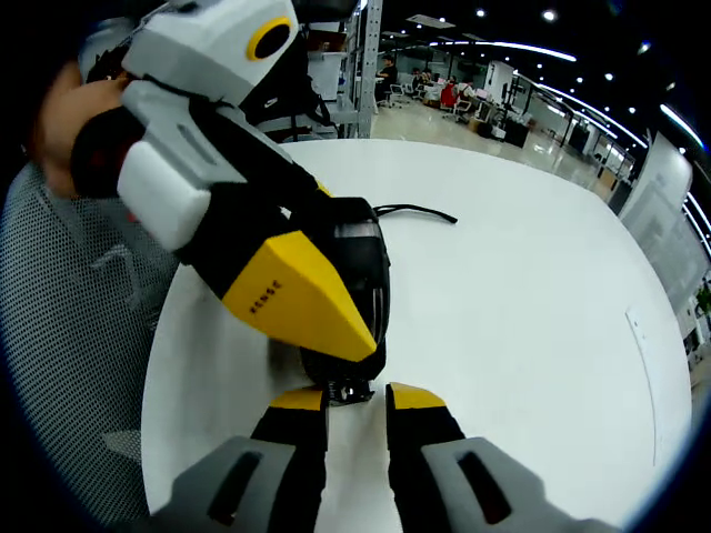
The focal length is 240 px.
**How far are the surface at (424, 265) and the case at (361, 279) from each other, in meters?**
0.125

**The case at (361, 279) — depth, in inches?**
3.6

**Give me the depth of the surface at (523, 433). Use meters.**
0.108

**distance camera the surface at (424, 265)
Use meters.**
0.203

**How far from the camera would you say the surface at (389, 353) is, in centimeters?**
15.0

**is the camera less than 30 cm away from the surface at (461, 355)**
Yes

